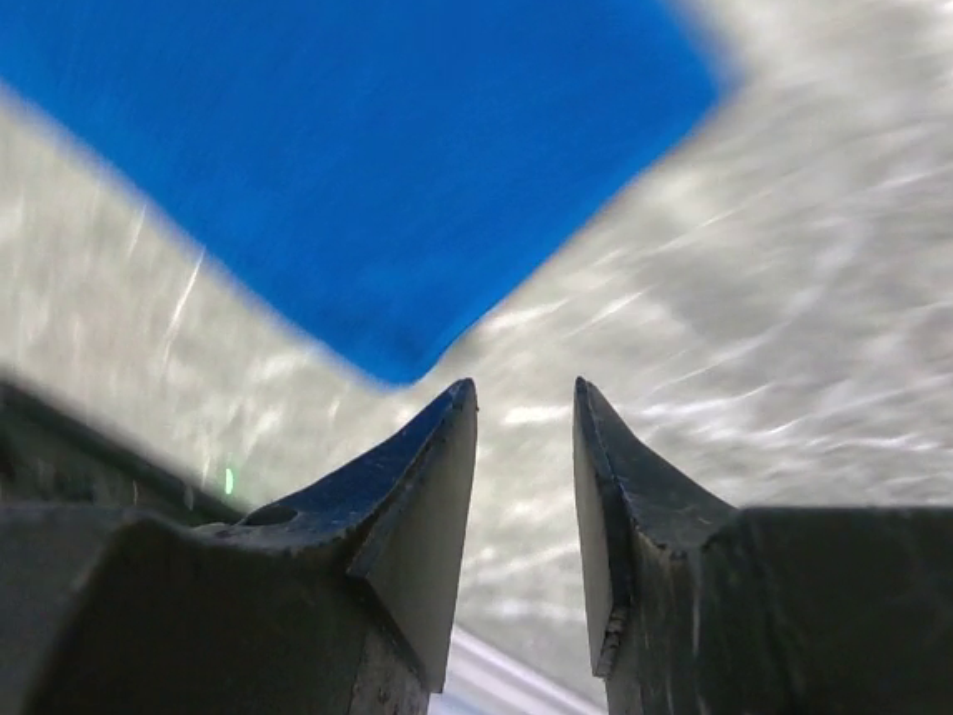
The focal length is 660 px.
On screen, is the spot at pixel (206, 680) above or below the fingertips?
below
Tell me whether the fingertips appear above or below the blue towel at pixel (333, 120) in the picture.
below
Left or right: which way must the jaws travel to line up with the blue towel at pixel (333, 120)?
left
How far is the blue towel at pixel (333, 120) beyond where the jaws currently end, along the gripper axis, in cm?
8.0
